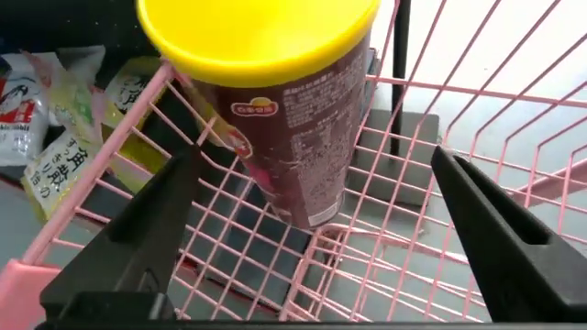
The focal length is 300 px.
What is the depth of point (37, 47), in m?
0.686
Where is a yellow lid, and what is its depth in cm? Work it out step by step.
Location: (239, 42)
Endpoints: (154, 43), (357, 43)
Apparent span = 357 - 154 = 203 px
Real span ≈ 5.3 cm
Depth = focal length * real span / apparent span = 300 * 5.3 / 203 = 7.8 cm
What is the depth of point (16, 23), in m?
0.634
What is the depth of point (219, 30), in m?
0.077
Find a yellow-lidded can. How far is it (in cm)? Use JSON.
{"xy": [270, 54], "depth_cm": 7.4}
